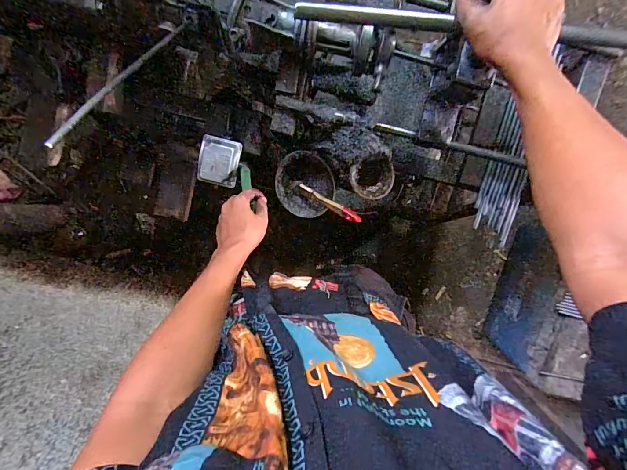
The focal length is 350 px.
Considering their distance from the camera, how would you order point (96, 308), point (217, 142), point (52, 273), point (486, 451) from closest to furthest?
point (486, 451)
point (217, 142)
point (96, 308)
point (52, 273)

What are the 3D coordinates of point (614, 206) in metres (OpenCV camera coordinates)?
(0.210, -0.020, 0.245)

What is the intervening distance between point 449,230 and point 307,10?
49.3 cm

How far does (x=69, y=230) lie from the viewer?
1.255 metres

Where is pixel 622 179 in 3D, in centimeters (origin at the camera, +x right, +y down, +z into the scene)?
(21.8, -3.9, 24.7)

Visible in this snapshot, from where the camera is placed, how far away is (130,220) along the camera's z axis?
4.227 ft

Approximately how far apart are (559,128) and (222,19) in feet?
1.438

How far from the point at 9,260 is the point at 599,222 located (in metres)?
1.468

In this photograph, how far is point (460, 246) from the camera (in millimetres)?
704

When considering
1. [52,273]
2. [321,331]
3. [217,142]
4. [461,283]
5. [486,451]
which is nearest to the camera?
[486,451]

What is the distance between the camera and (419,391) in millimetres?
276

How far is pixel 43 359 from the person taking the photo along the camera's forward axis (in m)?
0.770

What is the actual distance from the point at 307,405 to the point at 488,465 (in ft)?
0.406

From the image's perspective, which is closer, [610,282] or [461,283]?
[610,282]

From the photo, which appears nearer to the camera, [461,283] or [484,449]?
[484,449]

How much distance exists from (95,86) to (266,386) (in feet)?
2.117

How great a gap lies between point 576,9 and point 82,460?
1810 millimetres

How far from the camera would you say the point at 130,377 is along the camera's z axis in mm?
328

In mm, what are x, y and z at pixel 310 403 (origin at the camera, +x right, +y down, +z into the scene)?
(-3, 129, 267)

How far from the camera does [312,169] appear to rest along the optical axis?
2.258 feet

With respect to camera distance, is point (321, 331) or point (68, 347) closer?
point (321, 331)

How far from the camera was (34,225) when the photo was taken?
48.08 inches

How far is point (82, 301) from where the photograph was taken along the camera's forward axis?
1.019 metres
